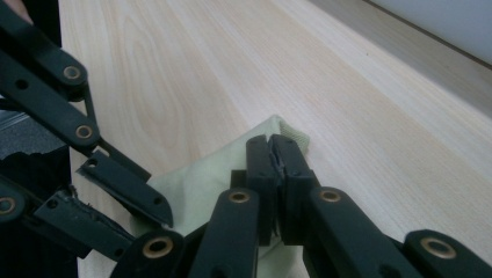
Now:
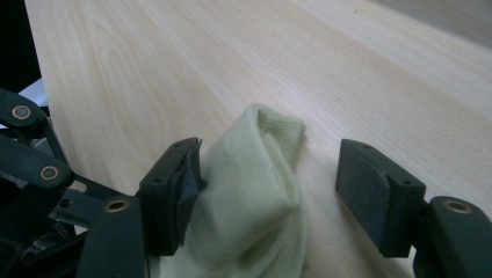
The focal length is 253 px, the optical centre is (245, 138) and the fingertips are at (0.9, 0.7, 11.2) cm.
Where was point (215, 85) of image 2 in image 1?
[232, 92]
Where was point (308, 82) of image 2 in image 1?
[317, 105]
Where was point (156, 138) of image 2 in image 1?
[169, 129]
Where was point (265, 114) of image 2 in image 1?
[282, 125]
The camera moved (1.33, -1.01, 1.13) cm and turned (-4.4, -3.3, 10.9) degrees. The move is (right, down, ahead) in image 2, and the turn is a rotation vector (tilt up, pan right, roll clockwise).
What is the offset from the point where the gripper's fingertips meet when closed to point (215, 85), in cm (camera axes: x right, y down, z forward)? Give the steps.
Match in image 1: (232, 92)
Lens distortion: small
With the camera's turn undone = (232, 92) rotated by (4.4, 3.3, -10.9) degrees = (236, 74)
Disparity in x = 236 - 215 = 21 px
Pixels from centre = 236 - 245 = -9 px
Depth = (focal length * move right - pixels from centre * move ahead) / disparity = (253 * 1.33 - (-9) * 1.13) / 21 = (336.49 - (-10.17)) / 21 = 346.66 / 21 = 16.5 cm
Right of the camera = (x - centre x) * depth / focal length = (215 - 245) * 16.5 / 253 = -2.0 cm
Down from the camera = (y - centre y) * depth / focal length = (85 - 138) * 16.5 / 253 = -3.5 cm
Offset = (right, down, depth) - fingertips = (-2.0, -3.5, 16.5) - (0.9, 0.7, 11.2) = (-2.9, -4.2, 5.3) cm
Between the fingers? no
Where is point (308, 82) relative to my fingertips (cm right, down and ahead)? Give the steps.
Match in image 1: (317, 105)
Lens distortion: small, but the parallax is too slight for a reliable depth
Depth ≈ 14.1 cm
Right of the camera = (x - centre x) * depth / focal length = (308 - 245) * 14.1 / 253 = 3.5 cm
Down from the camera = (y - centre y) * depth / focal length = (82 - 138) * 14.1 / 253 = -3.1 cm
Offset = (right, down, depth) - fingertips = (3.5, -3.1, 14.1) - (0.9, 0.7, 11.2) = (2.6, -3.8, 2.9) cm
Between the fingers? no
